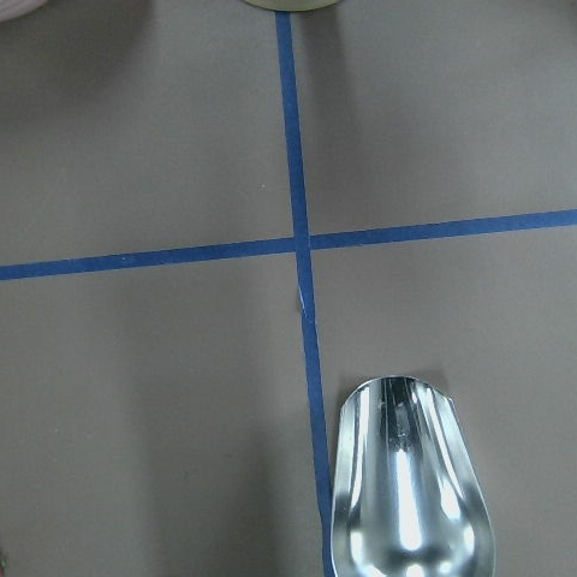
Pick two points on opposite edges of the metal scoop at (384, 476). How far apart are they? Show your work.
Physical span ≈ 9.0 cm
Edges: (333, 476), (476, 476)
Apparent span = 476 − 333 = 143 px
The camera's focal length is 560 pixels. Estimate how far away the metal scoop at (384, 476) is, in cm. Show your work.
Distance = focal length × physical span / apparent span = 560 × 9.0 / 143 = 35.2 cm
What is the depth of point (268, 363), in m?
0.38
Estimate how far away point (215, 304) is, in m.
0.38
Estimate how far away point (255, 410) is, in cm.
37.6
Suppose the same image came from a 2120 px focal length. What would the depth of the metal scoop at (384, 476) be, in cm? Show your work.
Distance = focal length × physical span / apparent span = 2120 × 9.0 / 143 = 133.4 cm
